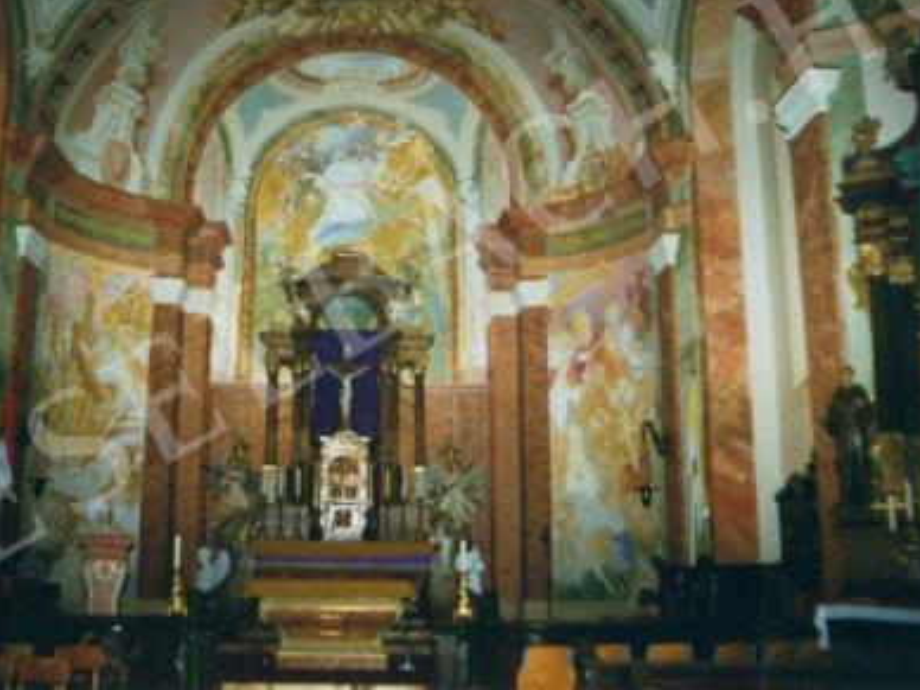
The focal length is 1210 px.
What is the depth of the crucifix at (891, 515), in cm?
871.9
